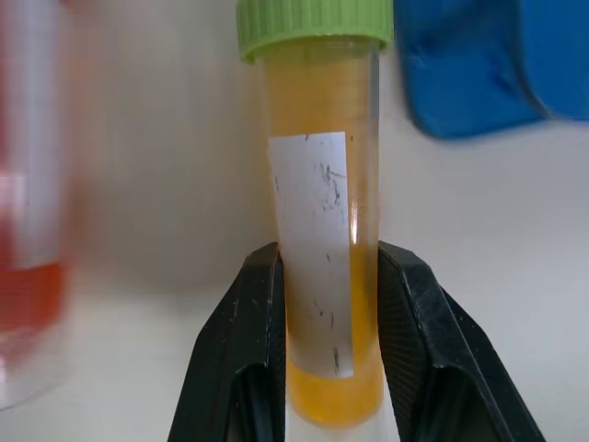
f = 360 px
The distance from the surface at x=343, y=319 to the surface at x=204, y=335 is 34 millimeters.
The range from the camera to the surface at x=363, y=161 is 77 millimeters.
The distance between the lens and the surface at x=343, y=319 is 84 millimeters.
